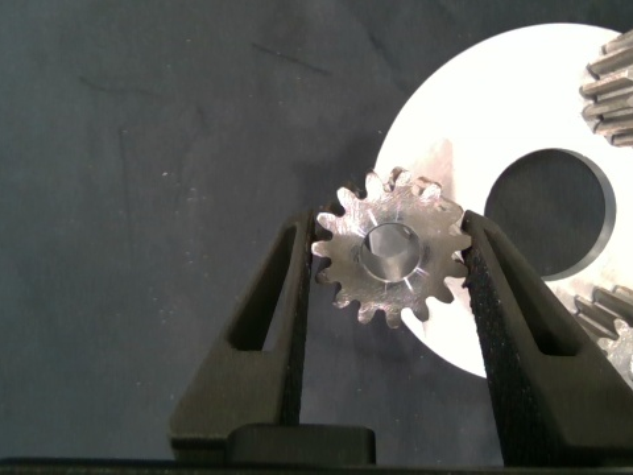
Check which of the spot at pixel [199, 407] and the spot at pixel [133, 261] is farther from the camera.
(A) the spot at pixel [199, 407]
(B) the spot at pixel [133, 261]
(B) the spot at pixel [133, 261]
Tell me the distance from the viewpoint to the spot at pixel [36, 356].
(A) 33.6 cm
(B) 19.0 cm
(B) 19.0 cm
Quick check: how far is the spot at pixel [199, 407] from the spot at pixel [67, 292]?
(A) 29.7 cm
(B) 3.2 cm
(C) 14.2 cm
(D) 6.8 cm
(C) 14.2 cm
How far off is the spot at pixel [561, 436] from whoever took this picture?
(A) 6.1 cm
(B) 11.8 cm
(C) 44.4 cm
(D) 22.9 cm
(A) 6.1 cm
